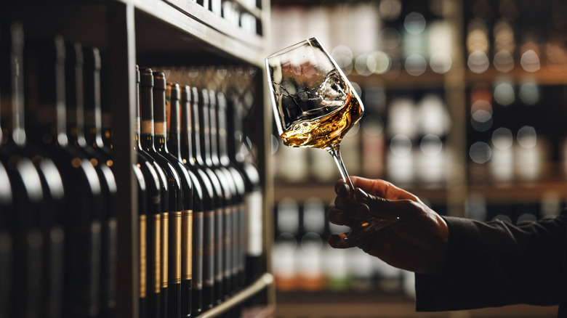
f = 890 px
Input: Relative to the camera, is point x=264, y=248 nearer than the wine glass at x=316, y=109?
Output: no
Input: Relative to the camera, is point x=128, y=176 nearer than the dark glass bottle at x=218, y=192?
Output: yes
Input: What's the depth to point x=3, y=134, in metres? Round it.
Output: ~0.85 m
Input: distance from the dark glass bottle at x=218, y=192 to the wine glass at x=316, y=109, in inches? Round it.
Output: ~8 in
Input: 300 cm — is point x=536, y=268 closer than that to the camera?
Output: yes
